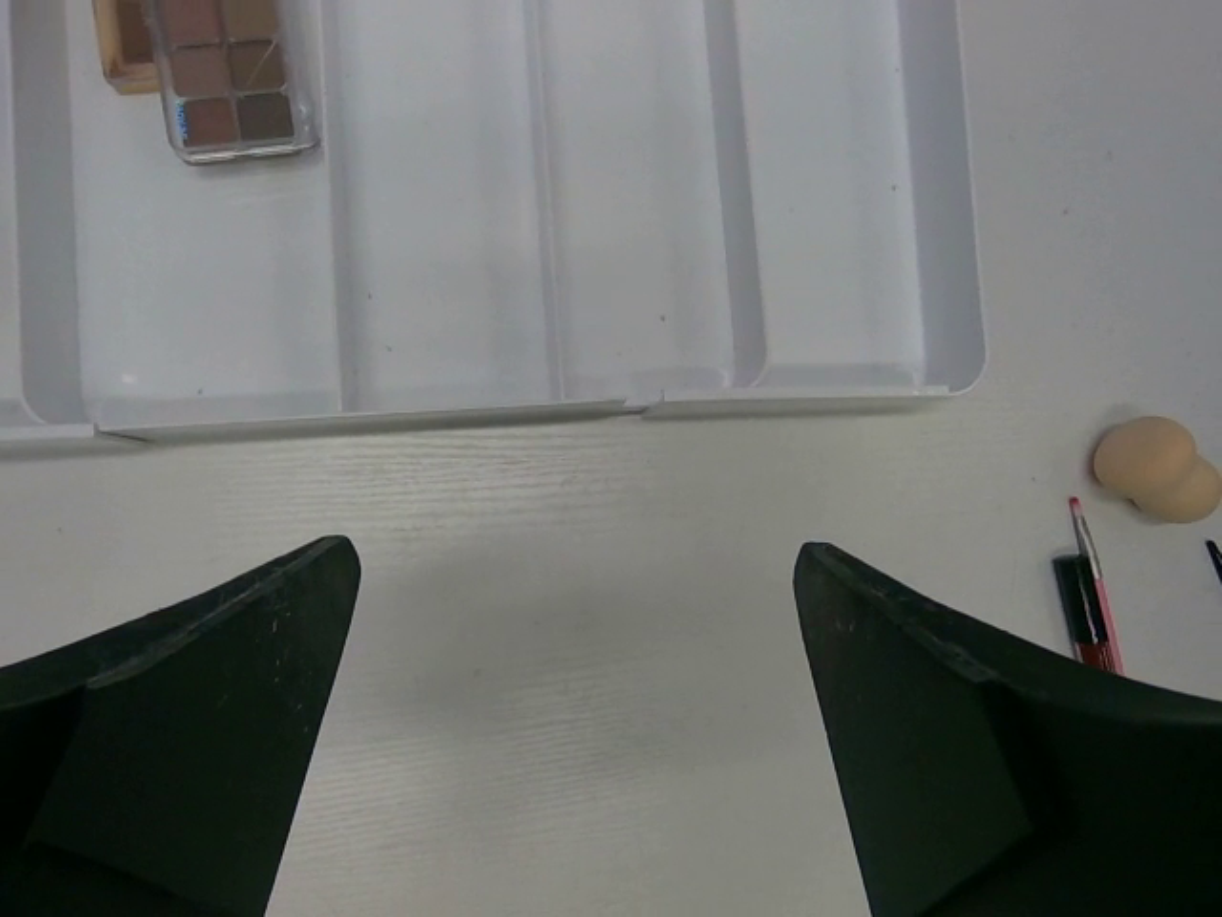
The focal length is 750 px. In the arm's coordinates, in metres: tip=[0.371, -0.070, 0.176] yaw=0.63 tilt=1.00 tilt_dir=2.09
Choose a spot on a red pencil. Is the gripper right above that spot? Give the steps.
Red pencil: at (1102, 597)
Going straight down, the gripper lands at: (524, 554)
Offset right in the picture ≈ 0.261 m
Offset up in the picture ≈ -0.018 m
Picture right, in the arm's axes = (cos(yaw), sin(yaw)) = (cos(0.63), sin(0.63)) = (0.808, 0.589)
Picture up, in the arm's axes = (-sin(yaw), cos(yaw)) = (-0.589, 0.808)
Move = offset right × picture right + offset up × picture up = 0.261 × (0.808, 0.589) + (-0.018) × (-0.589, 0.808) = (0.221, 0.139) m
Target = tip + move = (0.371, -0.070) + (0.221, 0.139) = (0.592, 0.069) m
Distance to move = √(0.221² + 0.139²) = 0.261 m
Lined up (within 0.02 m)? 0.261 ≥ 0.02, so no
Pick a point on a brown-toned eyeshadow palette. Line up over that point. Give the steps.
Brown-toned eyeshadow palette: at (235, 85)
Going straight down, the gripper lands at: (524, 554)
Offset right in the picture ≈ -0.113 m
Offset up in the picture ≈ 0.174 m
Picture right, in the arm's axes = (cos(yaw), sin(yaw)) = (cos(0.63), sin(0.63)) = (0.808, 0.589)
Picture up, in the arm's axes = (-sin(yaw), cos(yaw)) = (-0.589, 0.808)
Move = offset right × picture right + offset up × picture up = -0.113 × (0.808, 0.589) + 0.174 × (-0.589, 0.808) = (-0.194, 0.074) m
Target = tip + move = (0.371, -0.070) + (-0.194, 0.074) = (0.177, 0.004) m
Distance to move = √((-0.194)² + 0.074²) = 0.208 m
Lined up already (within 0.02 m)? 0.208 ≥ 0.02, so no
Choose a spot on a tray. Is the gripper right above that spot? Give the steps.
Tray: at (944, 287)
Going straight down, the gripper lands at: (524, 554)
Offset right in the picture ≈ 0.175 m
Offset up in the picture ≈ 0.114 m
Picture right, in the arm's axes = (cos(yaw), sin(yaw)) = (cos(0.63), sin(0.63)) = (0.808, 0.589)
Picture up, in the arm's axes = (-sin(yaw), cos(yaw)) = (-0.589, 0.808)
Move = offset right × picture right + offset up × picture up = 0.175 × (0.808, 0.589) + 0.114 × (-0.589, 0.808) = (0.074, 0.195) m
Target = tip + move = (0.371, -0.070) + (0.074, 0.195) = (0.445, 0.125) m
Distance to move = √(0.074² + 0.195²) = 0.209 m
Lined up (within 0.02 m)? 0.209 ≥ 0.02, so no
